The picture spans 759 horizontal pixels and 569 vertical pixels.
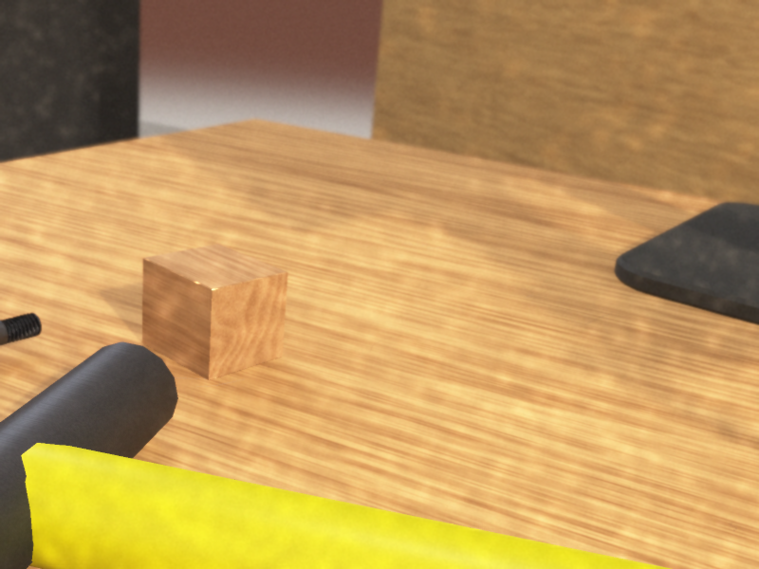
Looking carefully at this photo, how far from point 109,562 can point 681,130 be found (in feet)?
11.95

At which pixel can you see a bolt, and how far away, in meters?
[19, 328], 0.277 meters

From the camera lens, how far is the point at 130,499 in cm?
17.1

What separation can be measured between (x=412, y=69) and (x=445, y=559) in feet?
16.67

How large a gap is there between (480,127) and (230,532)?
179.06 inches

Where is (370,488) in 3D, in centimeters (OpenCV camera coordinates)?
(-0.2, 5.2, 22.7)

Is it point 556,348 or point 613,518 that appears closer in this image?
point 613,518

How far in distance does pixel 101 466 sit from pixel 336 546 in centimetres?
5.1

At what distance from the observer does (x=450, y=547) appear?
0.16 meters

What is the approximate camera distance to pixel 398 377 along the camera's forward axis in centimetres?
29.2

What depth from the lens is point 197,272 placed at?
10.97 inches

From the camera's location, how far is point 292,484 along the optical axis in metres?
0.23

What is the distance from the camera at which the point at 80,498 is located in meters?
0.17

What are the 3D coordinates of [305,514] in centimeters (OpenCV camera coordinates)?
(-1.4, 4.4, 16.9)

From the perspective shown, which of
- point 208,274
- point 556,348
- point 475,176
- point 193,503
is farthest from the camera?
point 475,176

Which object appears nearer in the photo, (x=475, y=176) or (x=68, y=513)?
(x=68, y=513)

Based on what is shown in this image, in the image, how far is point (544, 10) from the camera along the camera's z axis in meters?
4.12

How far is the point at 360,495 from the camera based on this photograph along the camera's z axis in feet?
0.73
